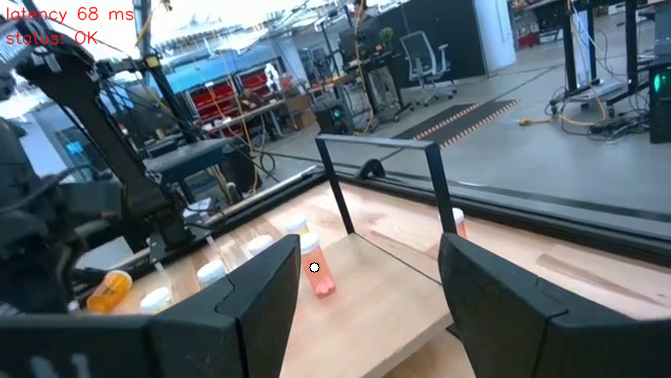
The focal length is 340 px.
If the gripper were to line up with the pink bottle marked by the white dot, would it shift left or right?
From what I can see, left.
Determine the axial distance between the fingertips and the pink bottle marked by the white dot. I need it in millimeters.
The pink bottle marked by the white dot is 204 millimeters ahead.
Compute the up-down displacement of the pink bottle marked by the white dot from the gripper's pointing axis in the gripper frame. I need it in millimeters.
Approximately 142 millimeters down.
